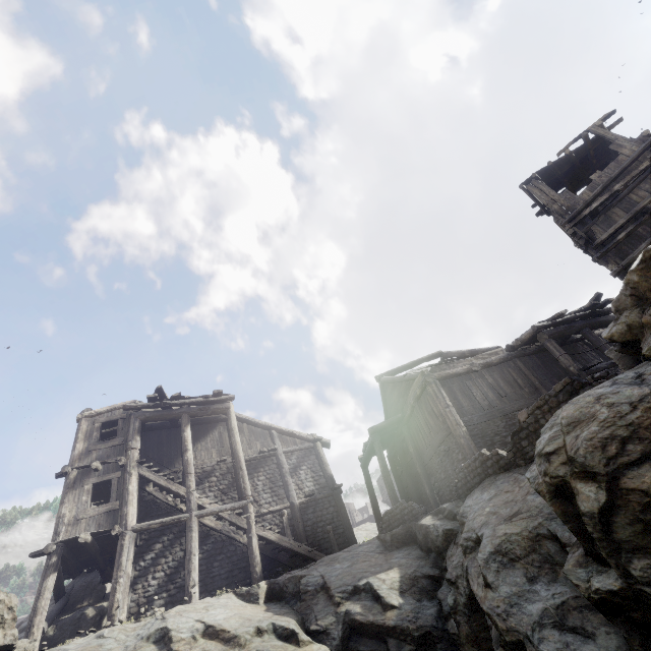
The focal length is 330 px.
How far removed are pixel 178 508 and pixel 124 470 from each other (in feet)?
10.4

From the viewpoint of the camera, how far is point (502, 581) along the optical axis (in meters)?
5.92

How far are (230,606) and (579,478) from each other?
36.0 feet

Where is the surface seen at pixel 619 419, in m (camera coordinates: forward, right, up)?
(3.83, 3.46, -1.11)

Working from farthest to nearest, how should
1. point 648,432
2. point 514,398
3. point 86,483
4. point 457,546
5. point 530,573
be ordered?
point 514,398 → point 86,483 → point 457,546 → point 530,573 → point 648,432

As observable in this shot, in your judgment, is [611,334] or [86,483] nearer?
[611,334]

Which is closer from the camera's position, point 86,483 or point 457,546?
point 457,546

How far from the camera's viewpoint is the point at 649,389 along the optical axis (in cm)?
389

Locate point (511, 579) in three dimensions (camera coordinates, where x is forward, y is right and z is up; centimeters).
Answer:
(585, 333, -456)

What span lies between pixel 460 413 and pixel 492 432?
146cm

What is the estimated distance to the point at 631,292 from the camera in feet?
15.5

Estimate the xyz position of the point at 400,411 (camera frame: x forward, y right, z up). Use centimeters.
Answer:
(1989, 457, -525)

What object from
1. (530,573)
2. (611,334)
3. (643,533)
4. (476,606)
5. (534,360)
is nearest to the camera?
(643,533)

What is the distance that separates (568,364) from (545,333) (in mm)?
1712

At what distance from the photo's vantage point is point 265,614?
386 inches

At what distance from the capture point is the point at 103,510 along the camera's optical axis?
42.5 ft

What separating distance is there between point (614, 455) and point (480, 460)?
681cm

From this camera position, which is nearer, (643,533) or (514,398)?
(643,533)

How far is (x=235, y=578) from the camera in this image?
14273 millimetres

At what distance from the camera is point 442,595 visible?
28.7ft

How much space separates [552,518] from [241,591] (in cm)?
1037

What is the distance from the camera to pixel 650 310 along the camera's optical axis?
170 inches

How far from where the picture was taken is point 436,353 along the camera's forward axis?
22125 mm
